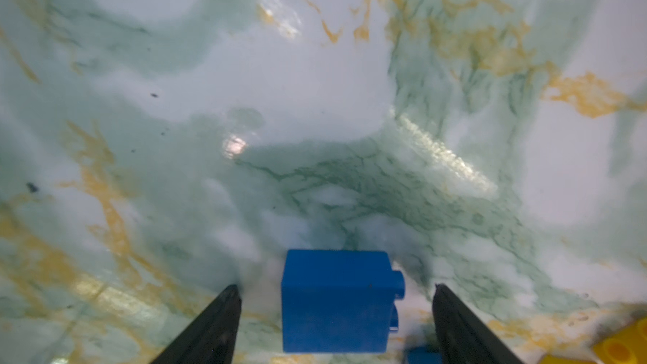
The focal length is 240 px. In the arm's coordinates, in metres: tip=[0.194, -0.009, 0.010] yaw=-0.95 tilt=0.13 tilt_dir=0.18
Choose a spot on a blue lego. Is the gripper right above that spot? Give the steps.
Blue lego: at (335, 302)
Spot straight below the gripper: (331, 299)
Offset right in the image ≈ 0.002 m
Offset up in the image ≈ 0.010 m
Image right, in the arm's axes = (cos(yaw), sin(yaw)) = (cos(-0.95), sin(-0.95)) = (0.582, -0.813)
Image up, in the arm's axes = (-sin(yaw), cos(yaw)) = (0.813, 0.582)
Move = offset right × image right + offset up × image up = 0.002 × (0.582, -0.813) + 0.010 × (0.813, 0.582) = (0.009, 0.004) m
Target = tip + move = (0.194, -0.009) + (0.009, 0.004) = (0.203, -0.005) m
Length of the move = √(0.009² + 0.004²) = 0.010 m
Lined up (within 0.02 m)? 0.010 < 0.02, so yes
